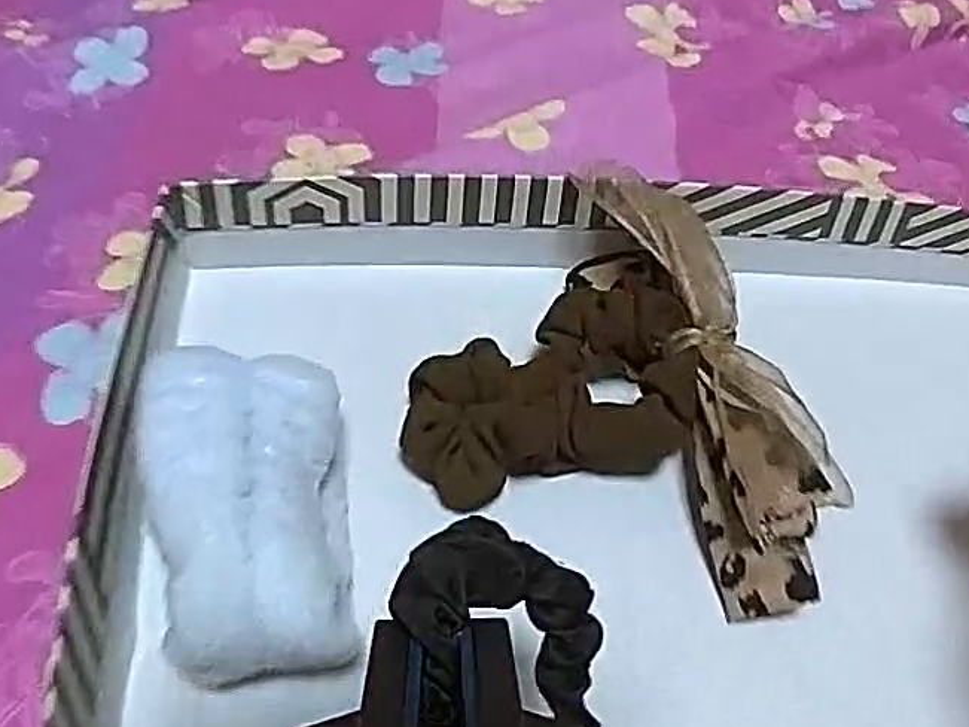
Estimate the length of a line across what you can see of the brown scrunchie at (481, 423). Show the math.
Actual span ≈ 7.8 cm
Edges: (405, 415), (693, 353)
Span in the image = sqrt((693 - 405)^2 + (415 - 353)^2) = 295 px
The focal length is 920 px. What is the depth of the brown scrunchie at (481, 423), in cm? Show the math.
Distance from the camera = focal length * actual span / span in the image = 920 * 7.8 / 295 = 24.3 cm
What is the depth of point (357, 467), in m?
0.245
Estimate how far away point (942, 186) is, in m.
0.357
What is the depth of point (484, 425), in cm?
23.3
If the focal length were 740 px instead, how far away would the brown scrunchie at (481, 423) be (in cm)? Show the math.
Distance from the camera = focal length * actual span / span in the image = 740 * 7.8 / 295 = 19.6 cm
